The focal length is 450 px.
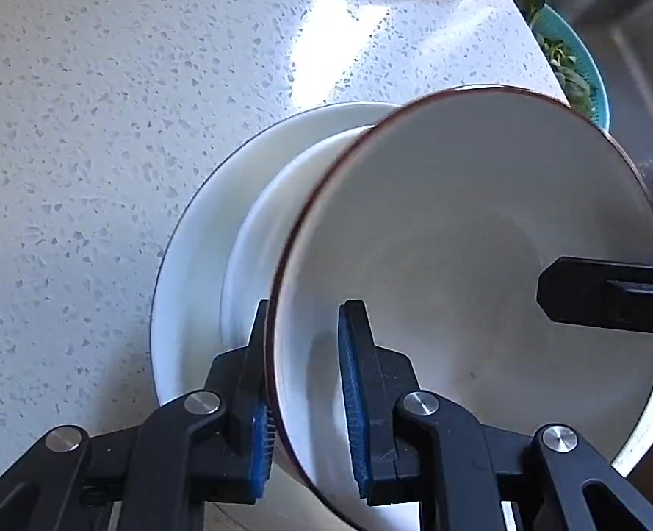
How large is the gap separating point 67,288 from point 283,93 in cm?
12.8

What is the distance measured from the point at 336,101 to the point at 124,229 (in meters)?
0.114

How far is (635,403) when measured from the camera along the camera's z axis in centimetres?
11.1

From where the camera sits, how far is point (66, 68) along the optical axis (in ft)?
0.535

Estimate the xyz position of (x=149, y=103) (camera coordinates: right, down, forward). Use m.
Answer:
(-0.076, -0.068, 0.175)

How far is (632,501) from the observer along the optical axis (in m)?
0.052

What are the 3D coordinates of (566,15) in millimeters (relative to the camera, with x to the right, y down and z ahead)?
(409, -403, 591)

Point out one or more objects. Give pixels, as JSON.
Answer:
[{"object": "large white plate", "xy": [197, 259]}, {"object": "smaller white plate", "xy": [267, 230]}, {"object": "flowered bowl", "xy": [472, 289]}]

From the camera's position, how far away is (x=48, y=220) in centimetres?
15.5

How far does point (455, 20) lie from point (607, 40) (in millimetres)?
693

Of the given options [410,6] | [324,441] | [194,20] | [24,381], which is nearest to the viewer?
[324,441]

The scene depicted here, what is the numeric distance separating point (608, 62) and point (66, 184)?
0.875 meters

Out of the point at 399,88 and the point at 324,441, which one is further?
the point at 399,88

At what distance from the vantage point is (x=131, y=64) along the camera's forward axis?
0.174 meters

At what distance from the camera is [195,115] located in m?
0.181

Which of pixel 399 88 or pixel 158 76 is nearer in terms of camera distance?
pixel 158 76

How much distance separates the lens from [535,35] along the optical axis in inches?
20.41

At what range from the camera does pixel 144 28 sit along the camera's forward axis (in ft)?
0.583
